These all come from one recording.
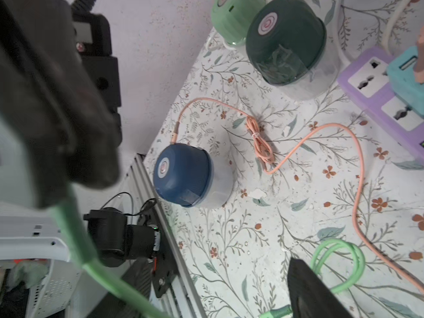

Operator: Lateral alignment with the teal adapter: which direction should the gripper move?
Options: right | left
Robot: right
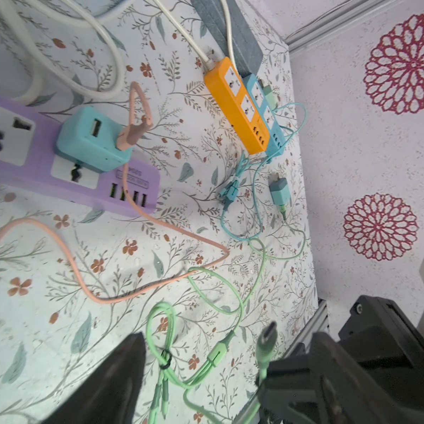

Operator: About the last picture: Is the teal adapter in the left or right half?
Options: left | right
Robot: left
